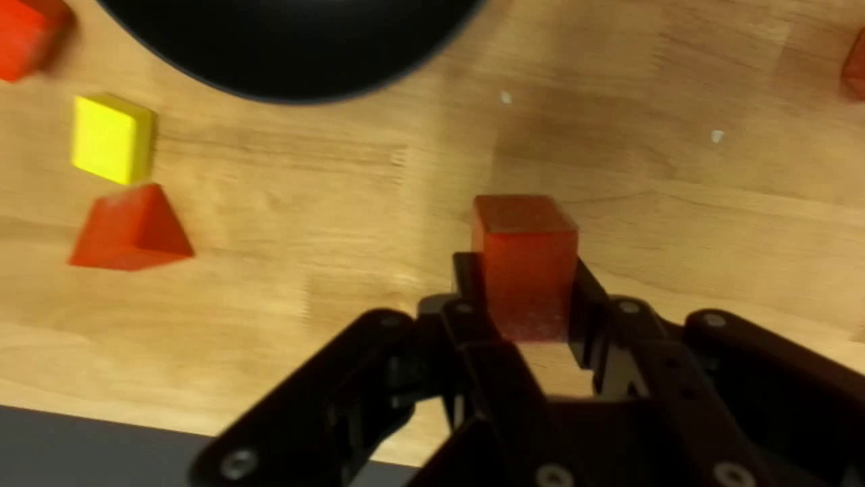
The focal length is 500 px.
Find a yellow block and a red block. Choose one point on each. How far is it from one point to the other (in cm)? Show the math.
Yellow block: at (109, 138), depth ≈ 24.5 cm
Red block: at (530, 270), depth ≈ 14.6 cm
Difference across the image ≈ 19.9 cm
Depth difference = 24.5 - 14.6 = 9.9 cm
Straight-line distance = sqrt(difference across the image^2 + depth difference^2) = sqrt(19.9^2 + 9.9^2) = 22.2 cm
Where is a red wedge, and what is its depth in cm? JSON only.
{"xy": [129, 233], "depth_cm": 25.2}
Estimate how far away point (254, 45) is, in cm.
21.4
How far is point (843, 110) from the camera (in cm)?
23.6
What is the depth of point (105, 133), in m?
0.244
